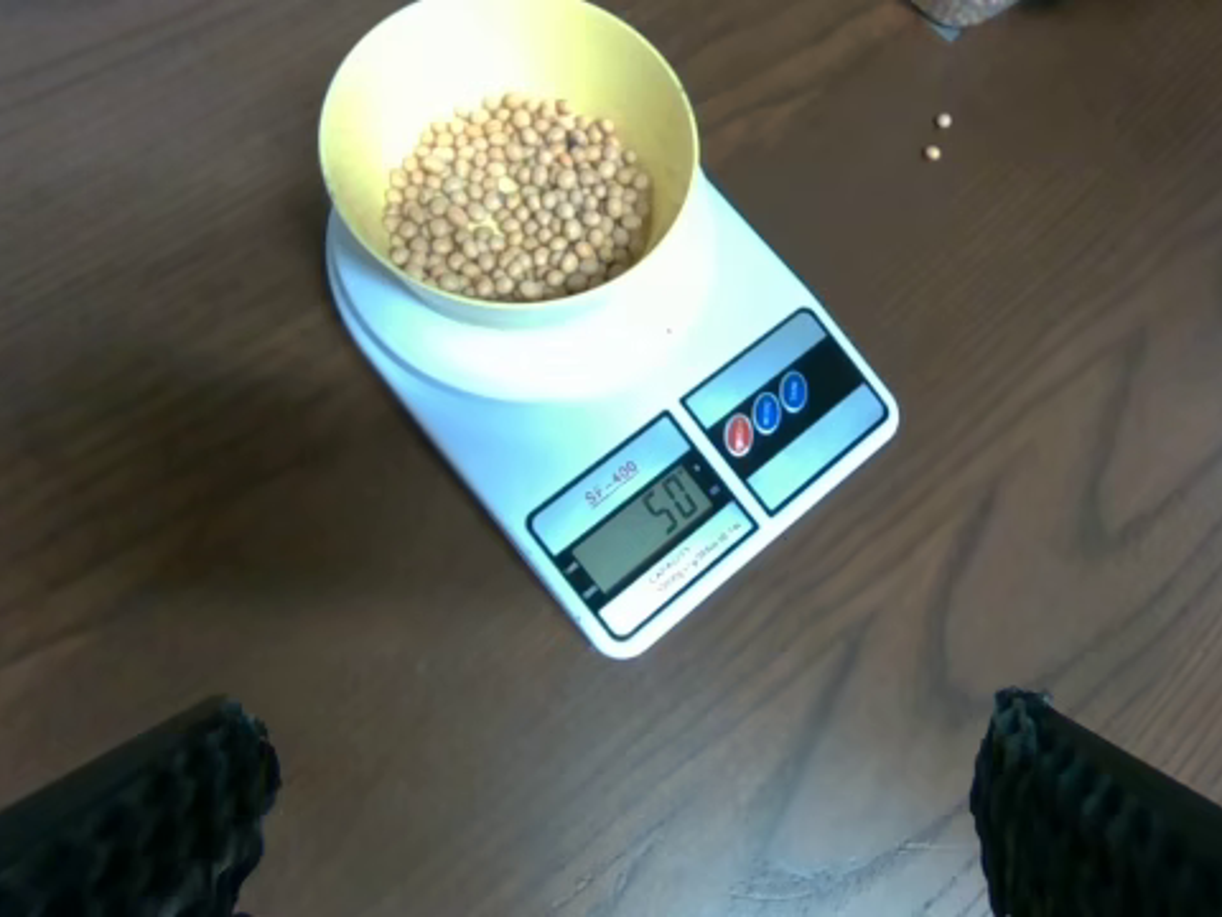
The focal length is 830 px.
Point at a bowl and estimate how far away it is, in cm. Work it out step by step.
Pixel: (454, 52)
Edges: (322, 164), (696, 164)
Size in the image = 696 - 322 = 374 px
Real size: about 11.7 cm
Depth = focal length * real size / size in the image = 830 * 11.7 / 374 = 26.0 cm
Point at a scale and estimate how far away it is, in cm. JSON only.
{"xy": [645, 429], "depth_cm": 30.1}
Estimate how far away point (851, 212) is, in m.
0.368
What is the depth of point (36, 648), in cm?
27.5
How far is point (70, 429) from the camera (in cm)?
29.8
